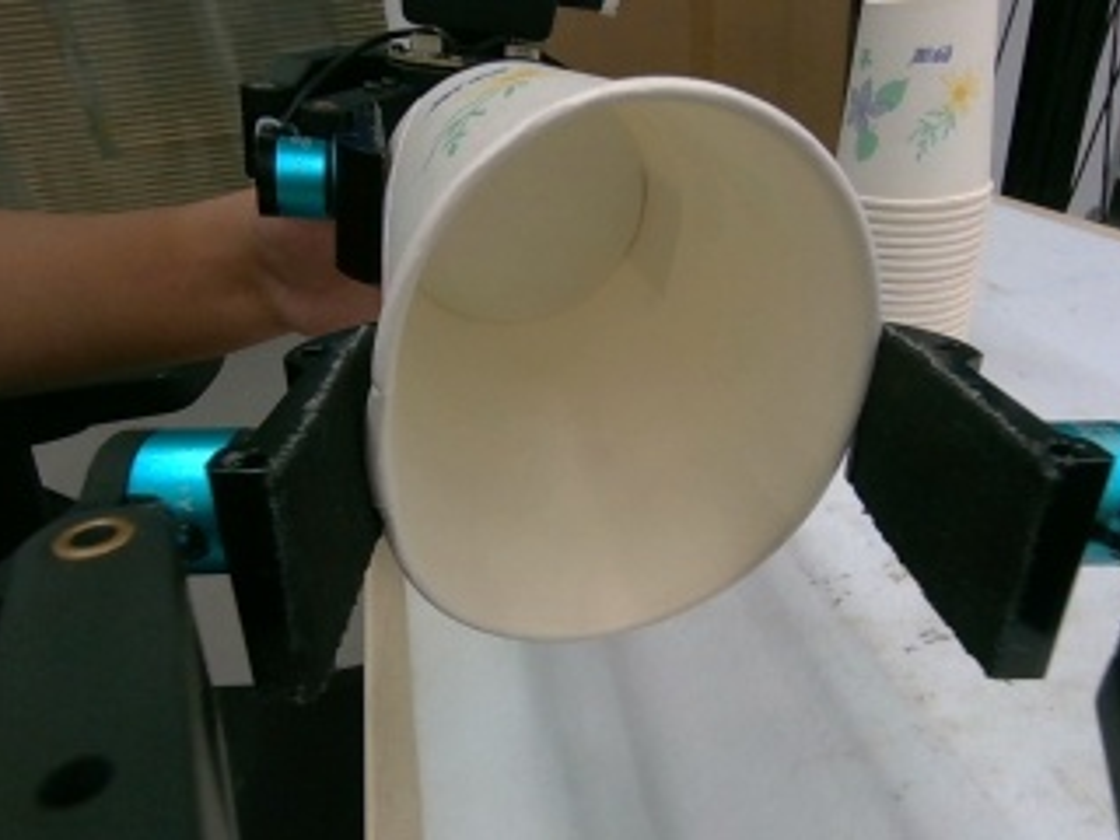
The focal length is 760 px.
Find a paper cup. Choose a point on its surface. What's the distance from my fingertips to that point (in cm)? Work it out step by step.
Where the fingertips would meet: pixel (623, 463), depth ≈ 11.2 cm
Paper cup: pixel (621, 358), depth ≈ 15.3 cm
Ahead = object depth - fingertip depth = 15.3 - 11.2 = 4.1 cm
Right of the fingertips ≈ 0.3 cm
Down from the fingertips ≈ -1.9 cm
Distance = √(ahead² + right² + down²) = √(4.1² + 0.3² + (-1.9)²) = 4.5 cm
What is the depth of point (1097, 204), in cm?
232.3
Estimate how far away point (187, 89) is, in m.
1.83
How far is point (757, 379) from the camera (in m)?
0.12
